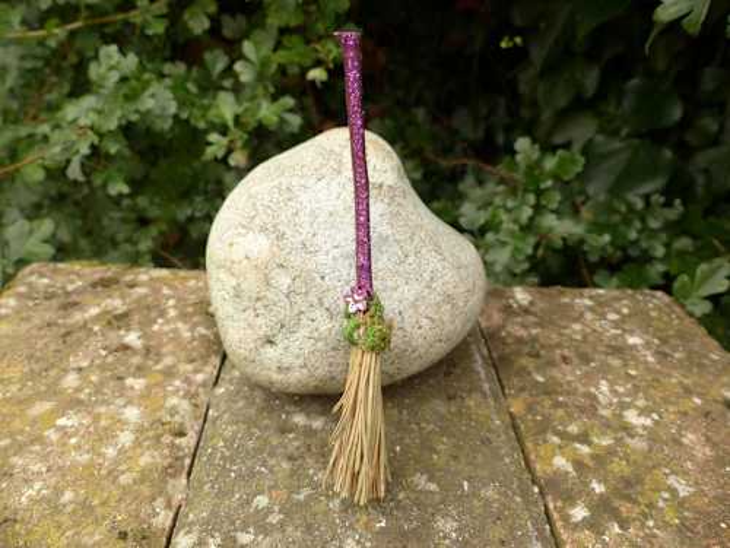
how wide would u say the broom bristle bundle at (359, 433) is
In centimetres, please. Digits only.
1.5
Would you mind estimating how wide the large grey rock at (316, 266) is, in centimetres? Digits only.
9.2
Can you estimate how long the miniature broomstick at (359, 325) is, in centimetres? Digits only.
14.0
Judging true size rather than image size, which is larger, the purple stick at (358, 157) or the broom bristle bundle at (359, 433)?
purple stick
